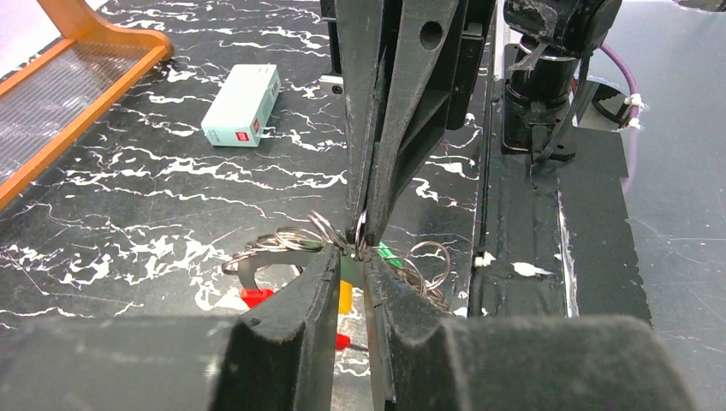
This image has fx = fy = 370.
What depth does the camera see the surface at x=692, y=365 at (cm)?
24.3 centimeters
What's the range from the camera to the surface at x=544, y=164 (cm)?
36.1 centimeters
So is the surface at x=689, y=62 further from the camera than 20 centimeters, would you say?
yep
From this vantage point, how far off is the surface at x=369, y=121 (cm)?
13.8 centimeters
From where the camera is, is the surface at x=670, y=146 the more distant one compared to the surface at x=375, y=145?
yep
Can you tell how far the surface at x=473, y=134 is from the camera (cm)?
39.6 centimeters
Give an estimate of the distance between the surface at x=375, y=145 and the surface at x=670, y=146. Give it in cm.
37.9 centimeters
